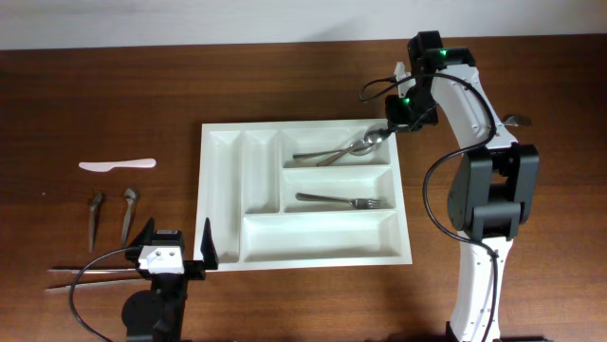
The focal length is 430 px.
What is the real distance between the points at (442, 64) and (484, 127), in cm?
14.6
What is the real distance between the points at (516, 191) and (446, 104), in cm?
17.6
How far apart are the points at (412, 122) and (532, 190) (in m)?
0.33
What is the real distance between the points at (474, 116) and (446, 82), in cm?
8.4
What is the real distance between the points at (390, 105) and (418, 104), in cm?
7.1
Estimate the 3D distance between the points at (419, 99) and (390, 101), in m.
0.08
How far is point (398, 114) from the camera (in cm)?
86.1
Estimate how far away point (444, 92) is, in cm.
67.3
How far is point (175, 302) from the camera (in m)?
0.67
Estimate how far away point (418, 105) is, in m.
0.81
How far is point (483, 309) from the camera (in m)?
0.65
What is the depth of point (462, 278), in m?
0.67
